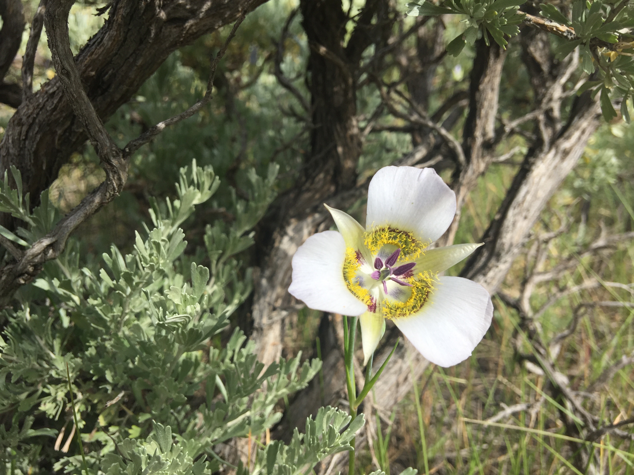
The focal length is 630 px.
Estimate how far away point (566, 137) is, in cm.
32.0
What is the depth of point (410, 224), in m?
0.225
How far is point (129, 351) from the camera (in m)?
0.246
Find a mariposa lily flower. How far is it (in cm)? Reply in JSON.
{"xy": [397, 269], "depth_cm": 22.5}
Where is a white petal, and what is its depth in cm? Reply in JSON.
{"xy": [449, 321], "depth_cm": 20.8}
